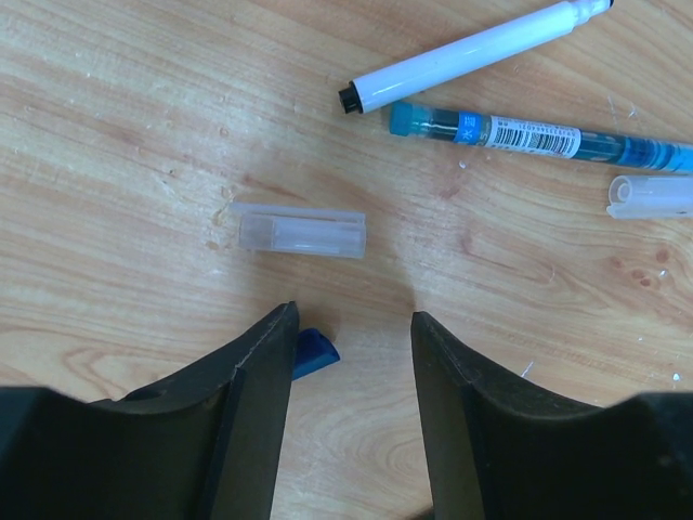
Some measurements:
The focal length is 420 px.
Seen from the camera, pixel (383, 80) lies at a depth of 0.121 m.
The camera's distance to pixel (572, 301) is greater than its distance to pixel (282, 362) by 0.030 m.
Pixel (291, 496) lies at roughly 0.179 m from the camera.
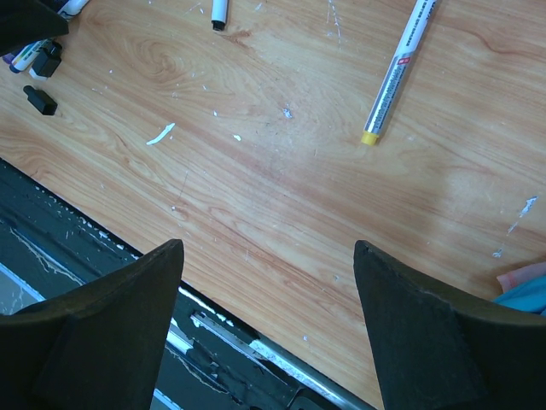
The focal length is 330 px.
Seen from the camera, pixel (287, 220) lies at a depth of 0.248 m.
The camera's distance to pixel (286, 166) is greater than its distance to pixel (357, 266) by 0.097 m.
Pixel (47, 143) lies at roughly 0.328 m from the camera.
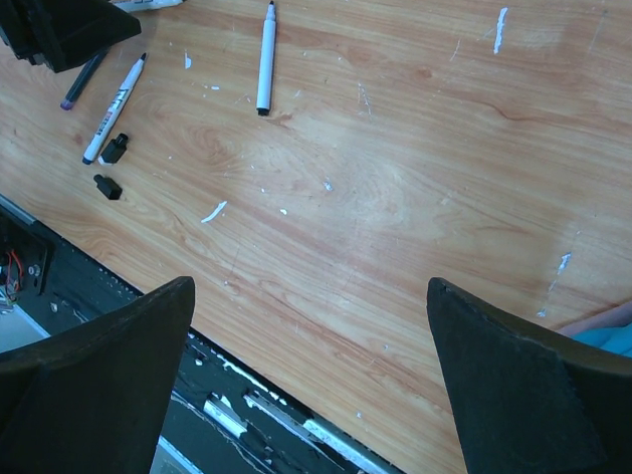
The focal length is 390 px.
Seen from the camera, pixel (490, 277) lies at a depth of 0.244 m.
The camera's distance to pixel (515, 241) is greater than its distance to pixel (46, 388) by 0.169 m.
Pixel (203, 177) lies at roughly 0.344 m from the camera.
